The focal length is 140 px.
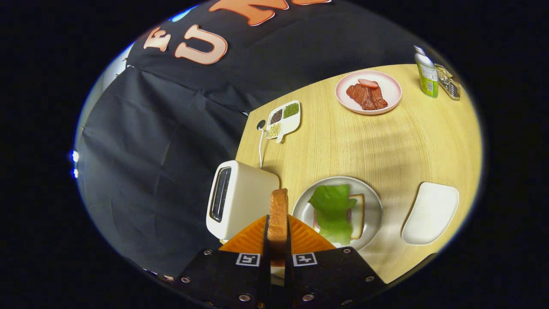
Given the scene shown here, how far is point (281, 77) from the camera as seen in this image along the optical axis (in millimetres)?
590

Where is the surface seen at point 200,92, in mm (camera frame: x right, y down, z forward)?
(-541, -535, 762)

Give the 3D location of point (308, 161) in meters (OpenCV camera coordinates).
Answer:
(0.080, 0.003, 0.374)

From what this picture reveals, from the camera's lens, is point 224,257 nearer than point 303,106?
Yes

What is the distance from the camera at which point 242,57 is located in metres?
0.465

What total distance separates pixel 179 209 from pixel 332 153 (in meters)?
0.995

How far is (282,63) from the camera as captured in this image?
0.480 metres

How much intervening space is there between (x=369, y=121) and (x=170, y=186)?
1095 mm

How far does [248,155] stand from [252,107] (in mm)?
554

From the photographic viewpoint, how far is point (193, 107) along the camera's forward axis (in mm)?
784

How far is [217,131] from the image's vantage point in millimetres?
917

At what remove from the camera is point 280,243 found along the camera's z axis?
91mm

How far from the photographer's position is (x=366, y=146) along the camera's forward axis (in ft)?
0.911

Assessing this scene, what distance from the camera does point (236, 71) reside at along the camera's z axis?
1.906 feet

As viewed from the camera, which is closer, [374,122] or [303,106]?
[374,122]

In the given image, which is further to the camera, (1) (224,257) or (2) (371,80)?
(2) (371,80)

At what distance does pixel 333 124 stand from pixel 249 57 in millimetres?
518

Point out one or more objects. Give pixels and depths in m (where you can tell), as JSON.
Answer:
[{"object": "leafy greens", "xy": [333, 208], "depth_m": 0.239}, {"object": "round plate", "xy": [373, 201], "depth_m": 0.210}, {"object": "counter", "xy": [343, 142], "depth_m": 0.324}, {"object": "empty white tray", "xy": [430, 213]}, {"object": "toaster", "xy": [240, 199], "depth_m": 0.284}]
